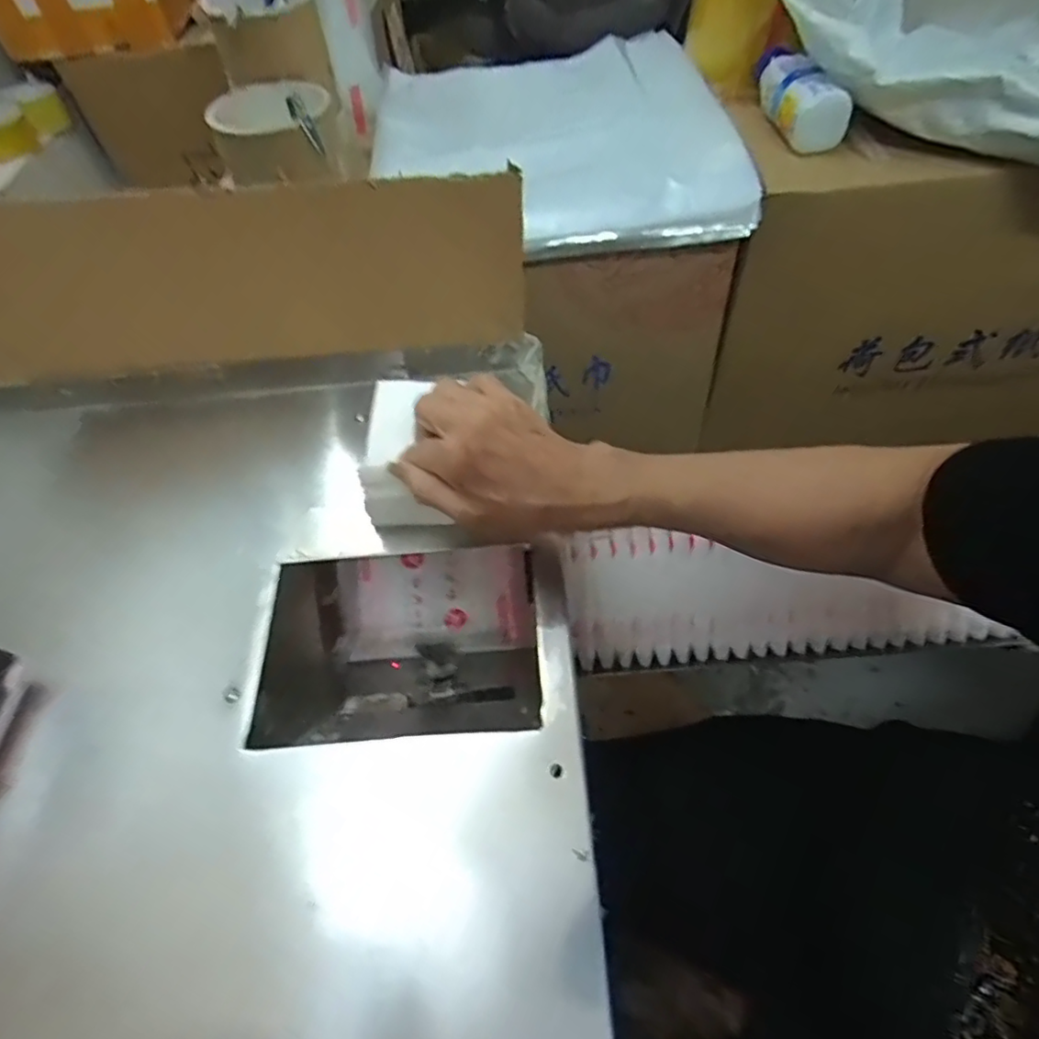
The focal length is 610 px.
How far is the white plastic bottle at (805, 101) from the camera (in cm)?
56.2
